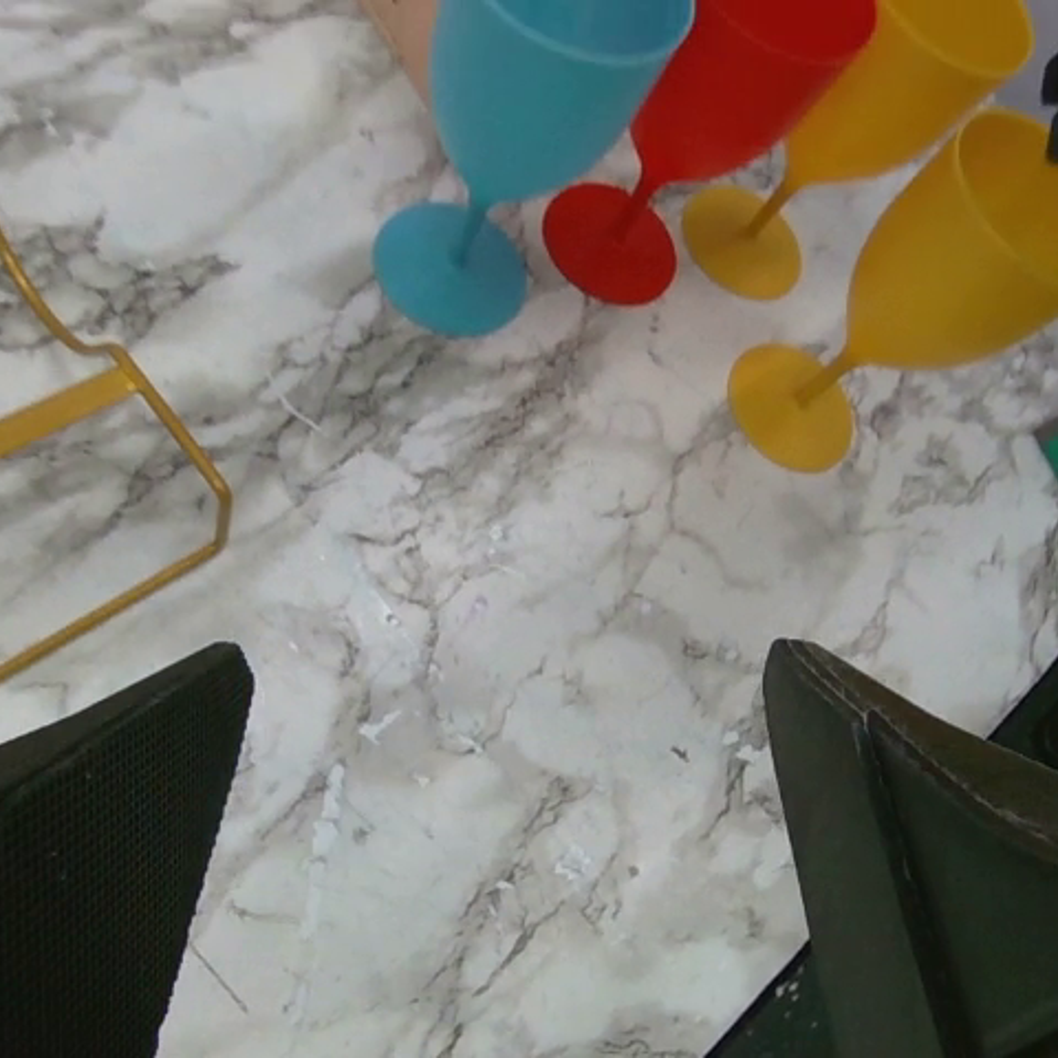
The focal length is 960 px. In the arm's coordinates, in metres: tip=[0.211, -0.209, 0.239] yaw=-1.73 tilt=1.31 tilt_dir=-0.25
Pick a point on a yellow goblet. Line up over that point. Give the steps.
Yellow goblet: pixel (992, 247)
Where the gripper would land: (315, 836)
Error right in the image ≈ 0.198 m
Error up in the image ≈ 0.189 m
Image right, in the arm's axes = (cos(yaw), sin(yaw)) = (cos(-1.73), sin(-1.73)) = (-0.159, -0.987)
Image up, in the arm's axes = (-sin(yaw), cos(yaw)) = (0.987, -0.159)
Move = error right · image right + error up · image up = 0.198 · (-0.159, -0.987) + 0.189 · (0.987, -0.159) = (0.155, -0.225) m
New position = tip + move = (0.211, -0.209) + (0.155, -0.225) = (0.366, -0.434) m
Distance to move = √(0.155² + (-0.225)²) = 0.273 m
Already lined up (within 0.02 m)? 0.273 ≥ 0.02, so no
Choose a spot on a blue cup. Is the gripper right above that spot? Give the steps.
Blue cup: pixel (545, 65)
Where the gripper would land: (315, 836)
Error right in the image ≈ 0.029 m
Error up in the image ≈ 0.214 m
Image right, in the arm's axes = (cos(yaw), sin(yaw)) = (cos(-1.73), sin(-1.73)) = (-0.159, -0.987)
Image up, in the arm's axes = (-sin(yaw), cos(yaw)) = (0.987, -0.159)
Move = error right · image right + error up · image up = 0.029 · (-0.159, -0.987) + 0.214 · (0.987, -0.159) = (0.207, -0.063) m
New position = tip + move = (0.211, -0.209) + (0.207, -0.063) = (0.418, -0.272) m
Distance to move = √(0.207² + (-0.063)²) = 0.216 m
Lined up (within 0.02 m)? 0.216 ≥ 0.02, so no
